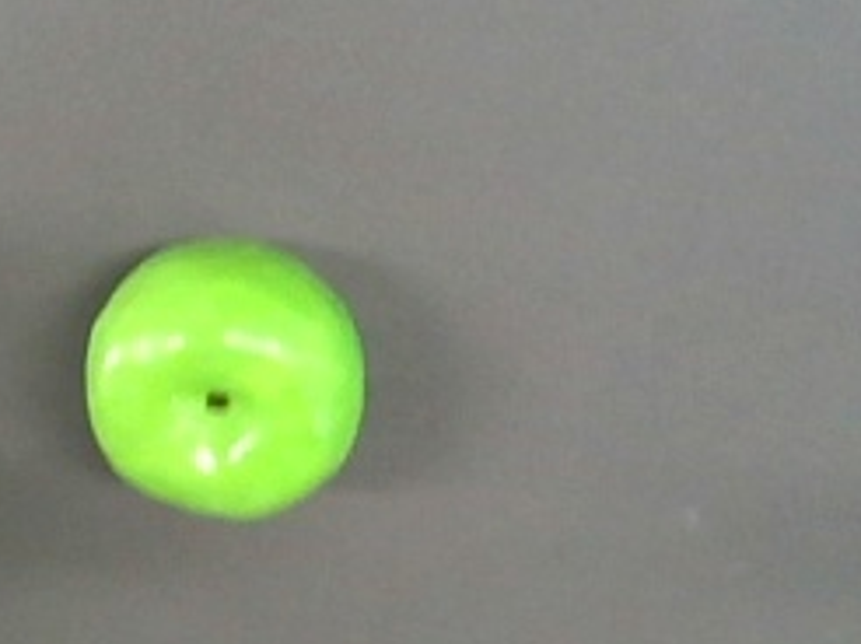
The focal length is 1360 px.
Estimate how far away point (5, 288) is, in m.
0.416
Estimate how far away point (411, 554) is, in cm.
43.9
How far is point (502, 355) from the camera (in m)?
0.420
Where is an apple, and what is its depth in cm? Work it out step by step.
Location: (225, 379)
Opposite edges: (85, 379), (365, 379)
Size in the image = 365 - 85 = 280 px
Physical size ~ 7.4 cm
Distance from the camera = focal length * physical size / size in the image = 1360 * 7.4 / 280 = 35.9 cm
